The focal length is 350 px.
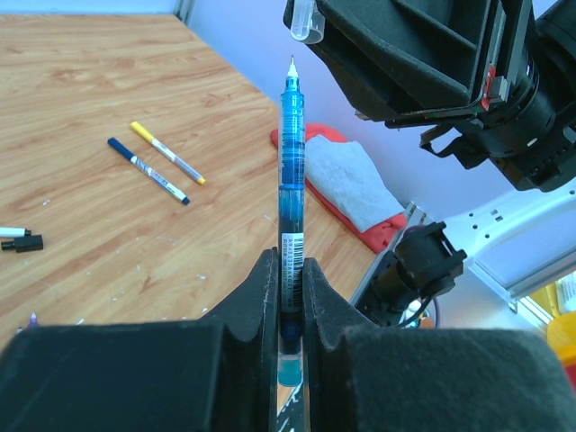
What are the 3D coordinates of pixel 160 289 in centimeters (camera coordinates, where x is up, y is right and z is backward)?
(-8.0, -15.1, -39.8)

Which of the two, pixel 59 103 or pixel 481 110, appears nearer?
pixel 481 110

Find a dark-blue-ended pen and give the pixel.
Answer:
(148, 172)

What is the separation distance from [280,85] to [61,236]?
602 mm

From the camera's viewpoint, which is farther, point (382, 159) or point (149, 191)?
point (382, 159)

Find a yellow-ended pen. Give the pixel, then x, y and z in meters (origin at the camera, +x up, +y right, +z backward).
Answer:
(168, 153), at (0.098, -0.187, -0.524)

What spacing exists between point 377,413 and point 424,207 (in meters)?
0.819

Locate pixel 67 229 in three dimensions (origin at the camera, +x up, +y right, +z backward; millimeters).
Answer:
(-12, -251, -388)

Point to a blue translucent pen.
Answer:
[290, 162]

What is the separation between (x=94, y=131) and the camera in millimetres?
493

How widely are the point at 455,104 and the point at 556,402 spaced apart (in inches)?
5.73

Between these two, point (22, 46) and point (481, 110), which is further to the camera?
point (22, 46)

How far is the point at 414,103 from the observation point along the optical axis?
0.162 meters

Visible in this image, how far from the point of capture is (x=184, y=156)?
1.802 feet

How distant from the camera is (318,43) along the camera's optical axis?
129 millimetres

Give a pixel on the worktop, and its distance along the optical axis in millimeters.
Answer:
(91, 90), 540 millimeters

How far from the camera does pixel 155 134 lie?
0.547 metres

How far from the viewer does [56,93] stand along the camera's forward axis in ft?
1.649

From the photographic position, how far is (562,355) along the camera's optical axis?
660mm

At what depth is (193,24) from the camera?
0.875 m

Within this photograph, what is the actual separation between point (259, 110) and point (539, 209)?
534 mm
